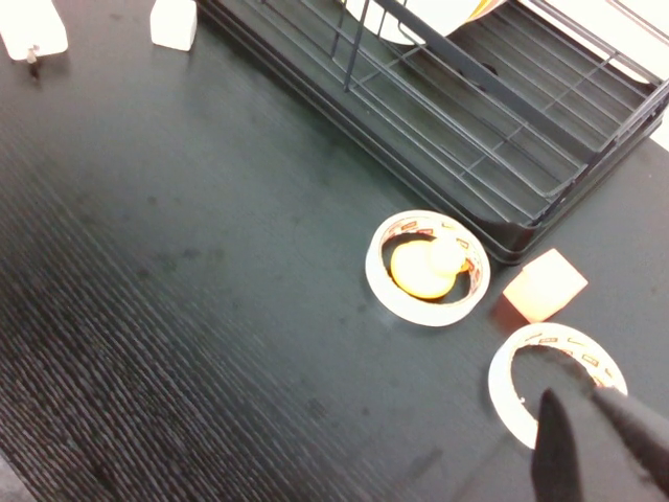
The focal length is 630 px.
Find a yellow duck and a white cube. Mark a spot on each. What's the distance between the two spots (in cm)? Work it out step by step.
Yellow duck: pixel (425, 267), depth ≈ 46.9 cm
White cube: pixel (172, 16), depth ≈ 56.2 cm
Difference in the image plane ≈ 30.4 cm
Depth difference = 56.2 - 46.9 = 9.3 cm
Straight-line distance = sqrt(difference in the image plane^2 + depth difference^2) = sqrt(30.4^2 + 9.3^2) = 31.8 cm
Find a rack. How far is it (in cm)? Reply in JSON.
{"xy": [498, 117], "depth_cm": 60.1}
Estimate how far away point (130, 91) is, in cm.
53.5
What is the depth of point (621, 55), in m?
0.675
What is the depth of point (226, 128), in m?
0.536
